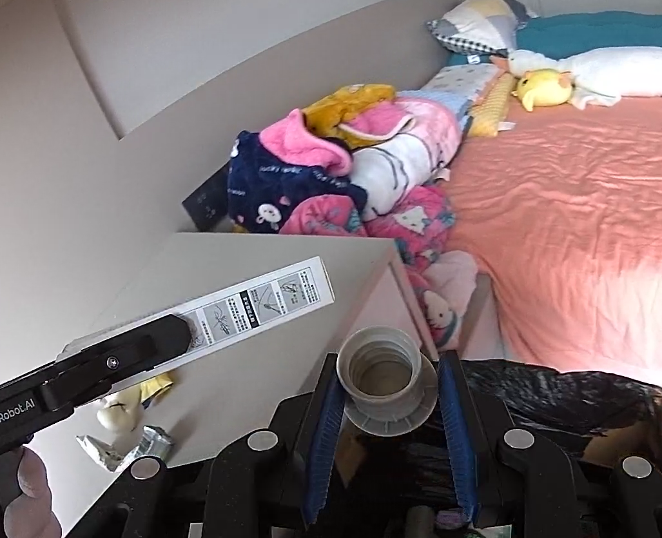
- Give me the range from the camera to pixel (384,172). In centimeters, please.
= 79.3
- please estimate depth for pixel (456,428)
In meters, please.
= 0.088
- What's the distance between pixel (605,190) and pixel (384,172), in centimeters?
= 52.1
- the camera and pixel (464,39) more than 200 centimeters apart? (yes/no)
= No
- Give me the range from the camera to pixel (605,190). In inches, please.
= 29.1
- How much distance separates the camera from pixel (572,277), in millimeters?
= 659
